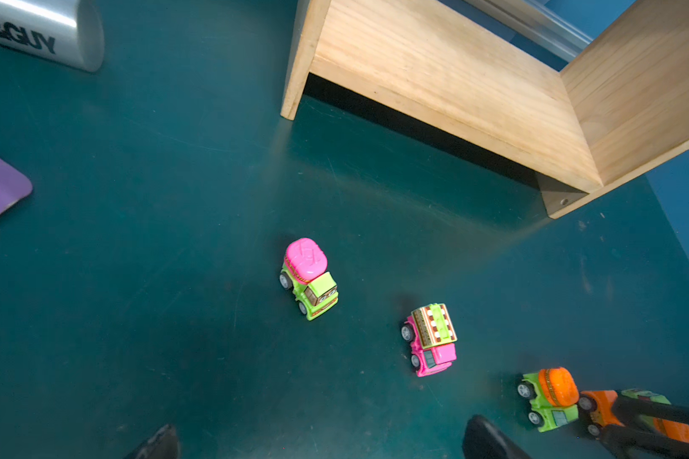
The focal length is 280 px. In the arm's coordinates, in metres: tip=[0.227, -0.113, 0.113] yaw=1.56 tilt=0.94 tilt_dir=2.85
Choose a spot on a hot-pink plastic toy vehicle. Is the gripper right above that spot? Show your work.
Hot-pink plastic toy vehicle: at (428, 325)
Going straight down, the gripper lands at: (258, 421)
Offset right in the image ≈ 0.118 m
Offset up in the image ≈ 0.059 m
Image right, in the arm's axes = (cos(yaw), sin(yaw)) = (cos(1.56), sin(1.56)) = (0.011, 1.000)
Image up, in the arm's axes = (-sin(yaw), cos(yaw)) = (-1.000, 0.011)
Move = offset right · image right + offset up · image up = 0.118 · (0.011, 1.000) + 0.059 · (-1.000, 0.011) = (-0.058, 0.119) m
Goal = tip + move = (0.227, -0.113) + (-0.058, 0.119) = (0.169, 0.006) m
Length of the move = √((-0.058)² + 0.119²) = 0.132 m
Lined up (within 0.02 m)? 0.132 ≥ 0.02, so no
